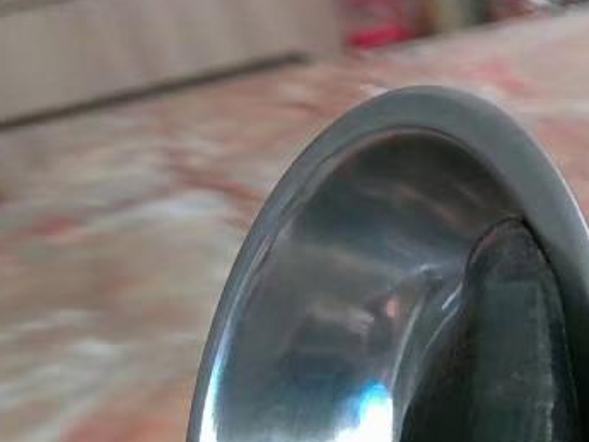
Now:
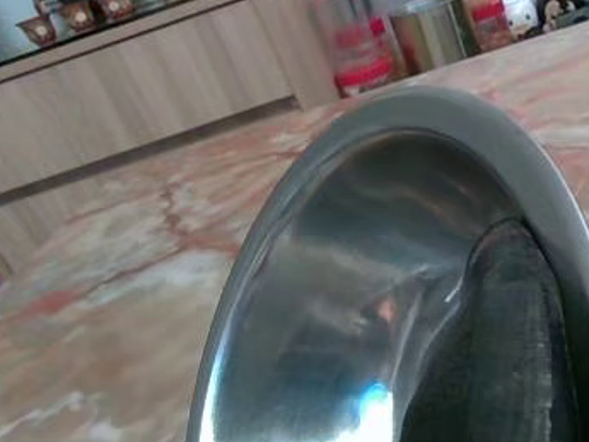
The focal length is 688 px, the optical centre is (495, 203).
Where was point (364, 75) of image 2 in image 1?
[378, 34]
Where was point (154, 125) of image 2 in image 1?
[164, 64]
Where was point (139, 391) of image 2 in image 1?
[133, 313]
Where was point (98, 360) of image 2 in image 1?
[94, 282]
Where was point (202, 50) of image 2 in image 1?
out of view
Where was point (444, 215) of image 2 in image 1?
moved
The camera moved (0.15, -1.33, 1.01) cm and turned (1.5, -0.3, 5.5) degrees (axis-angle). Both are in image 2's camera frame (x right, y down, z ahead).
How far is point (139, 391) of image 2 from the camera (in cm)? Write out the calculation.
In image 1: (133, 313)
Lens distortion: small
With the camera's turn undone = (133, 313) rotated by (-1.5, 0.3, -5.5) degrees = (149, 365)
Parallax in y = 365 - 391 = -26 px
Pixels from centre = 365 - 203 = 162 px
Depth = (focal length × move down - pixels from centre × move ahead) / parallax = (688 × (-1.33) - 162 × 1.01) / (-26) = (-915.04 - 163.62) / (-26) = -1078.66 / (-26) = 41.5 cm
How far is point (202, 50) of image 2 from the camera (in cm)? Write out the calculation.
In image 1: out of view, so can't triangulate
Depth by eye ≈ 95.8 cm
